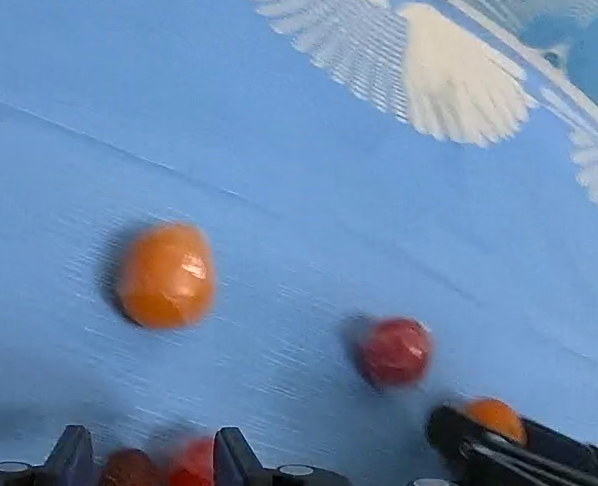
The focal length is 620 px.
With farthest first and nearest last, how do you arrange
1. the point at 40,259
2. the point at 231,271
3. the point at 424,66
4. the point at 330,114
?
the point at 424,66
the point at 330,114
the point at 231,271
the point at 40,259

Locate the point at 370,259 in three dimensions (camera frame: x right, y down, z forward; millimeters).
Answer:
(36, 8, 312)

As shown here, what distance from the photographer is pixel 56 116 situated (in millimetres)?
258

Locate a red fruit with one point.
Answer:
[193, 484]

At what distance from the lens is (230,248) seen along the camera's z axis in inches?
10.67

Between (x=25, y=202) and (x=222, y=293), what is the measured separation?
3.51 inches

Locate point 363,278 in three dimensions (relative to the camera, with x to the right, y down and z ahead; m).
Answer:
(0.032, 0.017, 0.302)

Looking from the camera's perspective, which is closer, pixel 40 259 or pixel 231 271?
pixel 40 259

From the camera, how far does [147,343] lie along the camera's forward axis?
22.7 centimetres

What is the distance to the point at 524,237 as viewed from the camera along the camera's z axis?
39.2 cm

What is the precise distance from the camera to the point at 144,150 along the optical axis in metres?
0.275

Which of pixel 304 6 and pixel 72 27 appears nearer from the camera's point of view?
pixel 72 27

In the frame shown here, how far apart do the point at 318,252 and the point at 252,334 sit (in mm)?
61

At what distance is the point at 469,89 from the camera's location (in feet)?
1.449

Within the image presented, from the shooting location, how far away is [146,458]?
0.190 metres

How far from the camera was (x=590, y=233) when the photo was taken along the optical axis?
445mm

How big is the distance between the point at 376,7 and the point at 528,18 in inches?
5.63

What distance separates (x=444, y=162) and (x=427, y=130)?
0.024 meters
